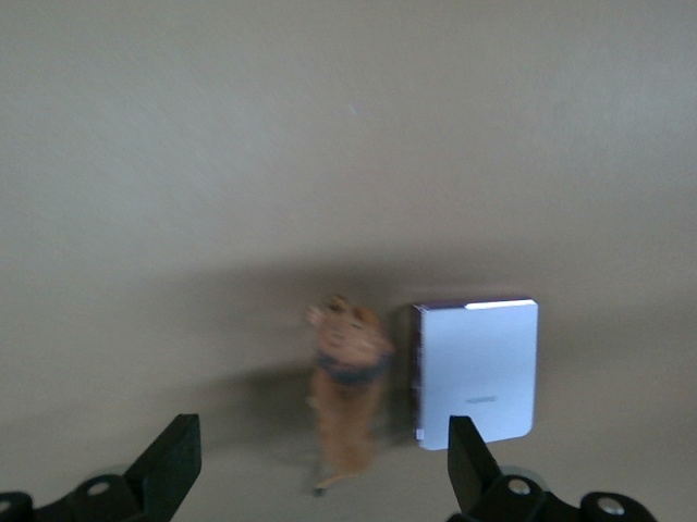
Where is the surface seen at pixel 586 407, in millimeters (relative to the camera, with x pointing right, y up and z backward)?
(158, -95, -281)

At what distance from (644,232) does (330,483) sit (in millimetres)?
256

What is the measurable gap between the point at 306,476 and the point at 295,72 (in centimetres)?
23.1

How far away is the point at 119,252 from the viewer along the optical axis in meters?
0.217

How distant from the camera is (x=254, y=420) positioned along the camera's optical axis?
0.242 m

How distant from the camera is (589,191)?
26.1 centimetres

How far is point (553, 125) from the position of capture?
25.1 centimetres

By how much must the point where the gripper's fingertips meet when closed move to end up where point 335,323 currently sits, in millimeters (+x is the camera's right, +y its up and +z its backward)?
(3, 37, -19)

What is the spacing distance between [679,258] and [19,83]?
39.4cm

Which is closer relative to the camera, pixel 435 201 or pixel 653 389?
pixel 435 201

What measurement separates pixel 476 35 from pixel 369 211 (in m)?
0.116

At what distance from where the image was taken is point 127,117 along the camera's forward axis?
21.0cm

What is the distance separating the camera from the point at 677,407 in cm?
29.5

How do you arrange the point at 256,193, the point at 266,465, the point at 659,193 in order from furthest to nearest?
the point at 659,193, the point at 266,465, the point at 256,193

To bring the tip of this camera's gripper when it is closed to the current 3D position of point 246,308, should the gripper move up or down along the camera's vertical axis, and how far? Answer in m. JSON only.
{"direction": "up", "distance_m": 0.039}

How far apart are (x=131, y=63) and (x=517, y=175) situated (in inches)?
8.58

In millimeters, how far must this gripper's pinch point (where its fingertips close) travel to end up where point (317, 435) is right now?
94

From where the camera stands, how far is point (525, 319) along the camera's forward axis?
249 millimetres

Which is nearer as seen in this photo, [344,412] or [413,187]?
[344,412]

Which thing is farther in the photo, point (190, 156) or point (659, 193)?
point (659, 193)

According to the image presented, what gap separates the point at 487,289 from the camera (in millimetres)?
257

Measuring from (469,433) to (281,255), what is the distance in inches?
5.44

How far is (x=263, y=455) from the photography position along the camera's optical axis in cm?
24.5

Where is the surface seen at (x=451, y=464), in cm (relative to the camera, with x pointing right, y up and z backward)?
(3.4, -6.8, -14.4)

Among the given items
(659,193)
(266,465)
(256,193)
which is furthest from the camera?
(659,193)

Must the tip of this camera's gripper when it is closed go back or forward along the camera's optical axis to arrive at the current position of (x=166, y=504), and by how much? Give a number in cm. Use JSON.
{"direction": "back", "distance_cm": 4.2}

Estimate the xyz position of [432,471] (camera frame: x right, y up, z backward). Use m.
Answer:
(0.051, -0.131, -0.267)
